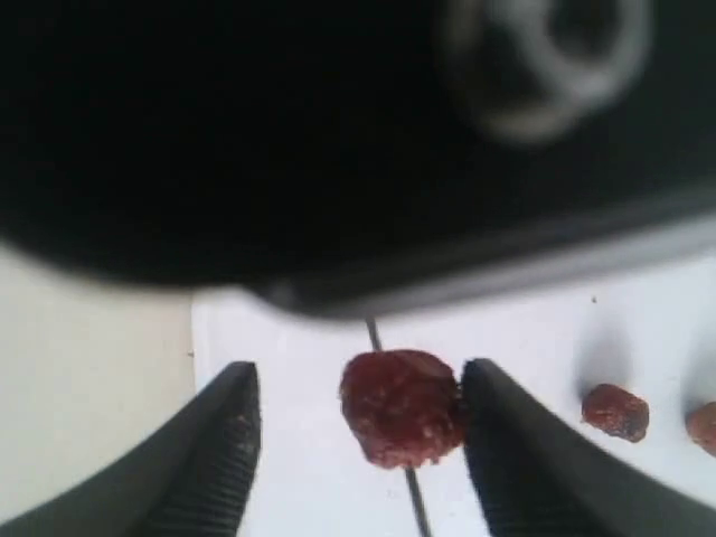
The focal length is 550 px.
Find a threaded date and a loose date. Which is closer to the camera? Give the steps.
Threaded date: pixel (402, 405), depth ≈ 12.3 cm
Loose date: pixel (616, 410), depth ≈ 24.2 cm
Depths: 12.3 < 24.2
Answer: threaded date
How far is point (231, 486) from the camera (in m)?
0.096
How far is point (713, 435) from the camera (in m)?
0.250
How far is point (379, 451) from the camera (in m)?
0.124
